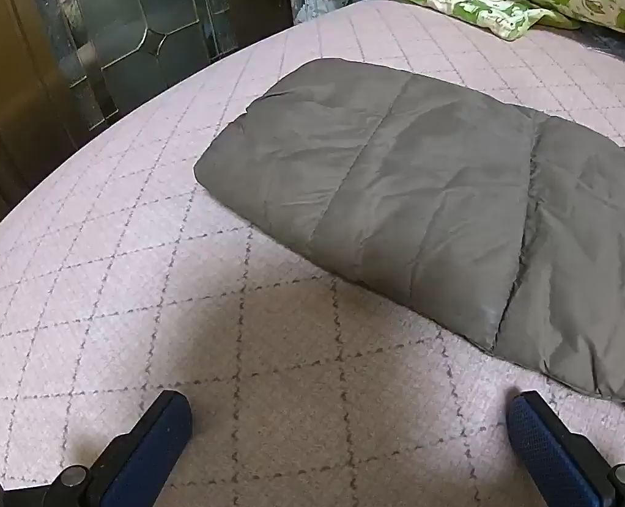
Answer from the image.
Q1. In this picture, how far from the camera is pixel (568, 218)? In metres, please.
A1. Around 0.123 m.

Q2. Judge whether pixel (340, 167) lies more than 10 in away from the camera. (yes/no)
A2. no

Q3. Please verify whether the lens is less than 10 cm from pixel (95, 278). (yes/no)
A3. no

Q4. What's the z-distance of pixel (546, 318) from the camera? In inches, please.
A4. The depth is 4.0 in.

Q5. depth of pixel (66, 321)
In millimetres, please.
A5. Its depth is about 154 mm.

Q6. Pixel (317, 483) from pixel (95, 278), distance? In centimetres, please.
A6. They're about 14.5 cm apart.

